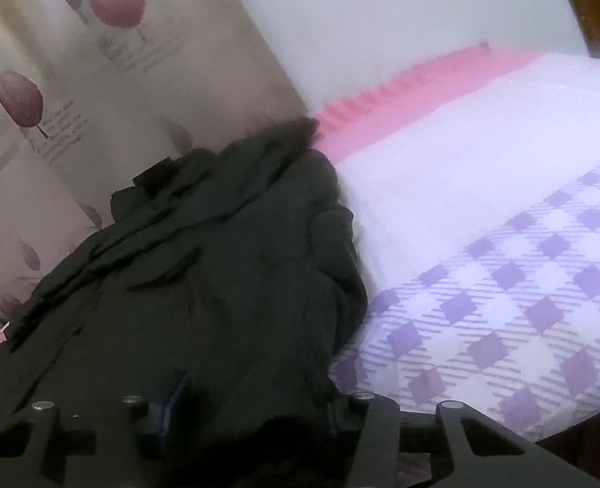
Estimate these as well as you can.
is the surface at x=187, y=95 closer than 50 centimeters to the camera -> No
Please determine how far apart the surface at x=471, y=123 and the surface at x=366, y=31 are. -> ~42.5 centimeters
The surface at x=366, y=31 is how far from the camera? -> ~64.7 centimeters
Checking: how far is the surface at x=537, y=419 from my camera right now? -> ~10.9 centimeters
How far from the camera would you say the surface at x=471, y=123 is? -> ~32.0 centimeters
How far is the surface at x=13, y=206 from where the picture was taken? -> ~78.8 centimeters
